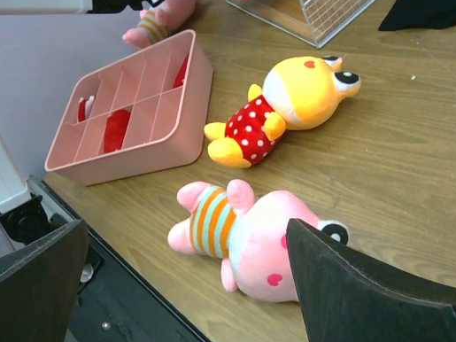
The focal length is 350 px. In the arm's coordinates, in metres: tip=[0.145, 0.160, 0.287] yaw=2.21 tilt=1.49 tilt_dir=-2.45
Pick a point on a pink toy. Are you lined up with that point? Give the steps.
Pink toy: pixel (255, 237)
Spot straight below the gripper: (336, 334)
Error right in the picture ≈ -0.040 m
Error up in the picture ≈ 0.080 m
Picture right, in the arm's axes = (cos(yaw), sin(yaw)) = (cos(2.21), sin(2.21)) = (-0.597, 0.803)
Picture up, in the arm's axes = (-sin(yaw), cos(yaw)) = (-0.803, -0.597)
Move = error right * picture right + error up * picture up = -0.040 * (-0.597, 0.803) + 0.080 * (-0.803, -0.597) = (-0.040, -0.080) m
Target = tip + move = (0.145, 0.160) + (-0.040, -0.080) = (0.105, 0.080) m
Length of the move = sqrt((-0.040)^2 + (-0.080)^2) = 0.089 m
Lined up (within 0.02 m)? 0.089 >= 0.02, so no
